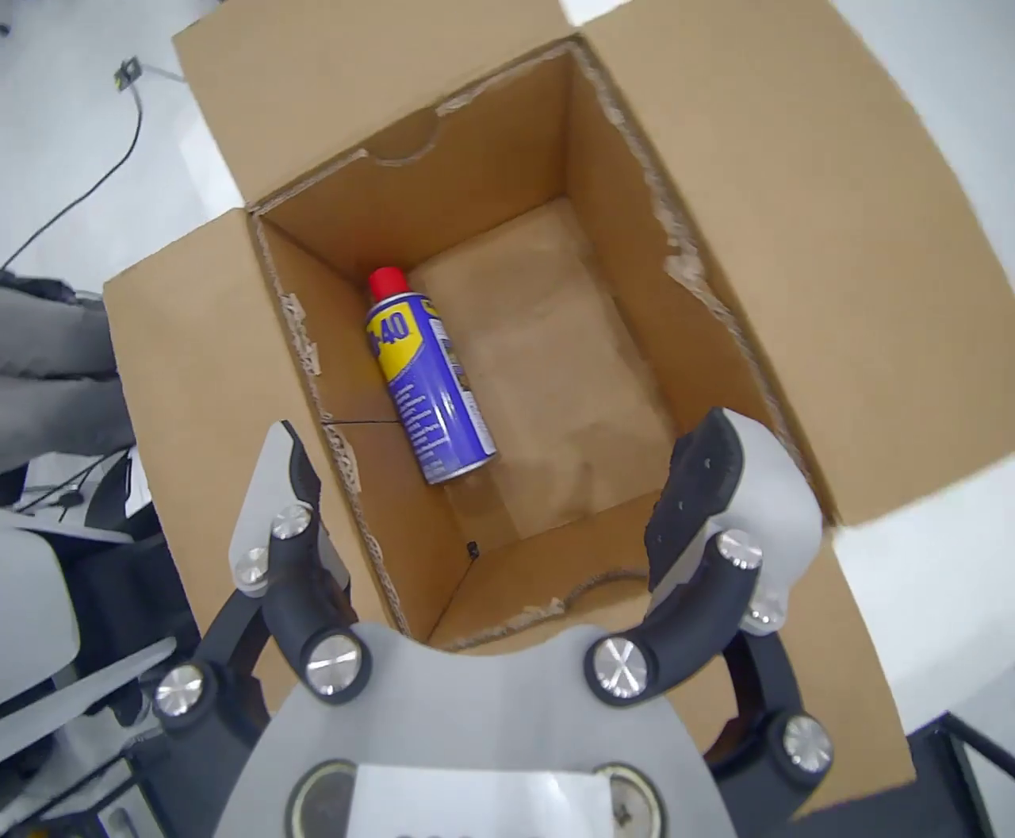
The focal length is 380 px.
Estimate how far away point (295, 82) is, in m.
0.224
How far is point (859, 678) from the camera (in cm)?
16.4
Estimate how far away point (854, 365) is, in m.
0.177
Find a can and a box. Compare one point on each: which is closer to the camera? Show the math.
Can: pixel (427, 390), depth ~ 30.9 cm
Box: pixel (714, 199), depth ~ 18.7 cm
Depths: 18.7 < 30.9
Closer: box
